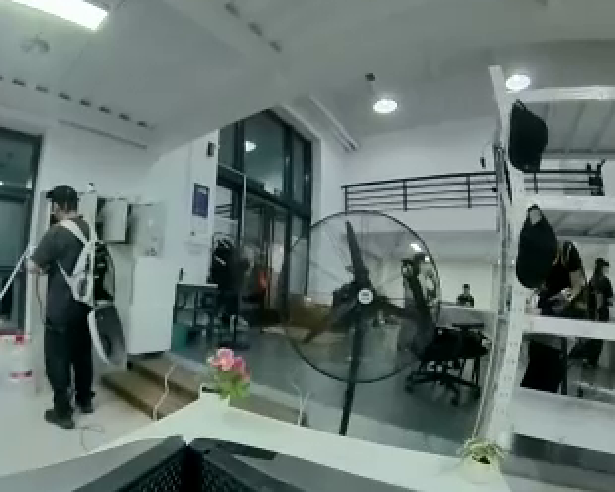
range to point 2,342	143 centimeters.
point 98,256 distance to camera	167 centimeters.
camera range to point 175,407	186 centimeters.
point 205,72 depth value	241 centimeters.
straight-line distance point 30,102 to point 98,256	196 centimeters.
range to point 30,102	198 centimeters.
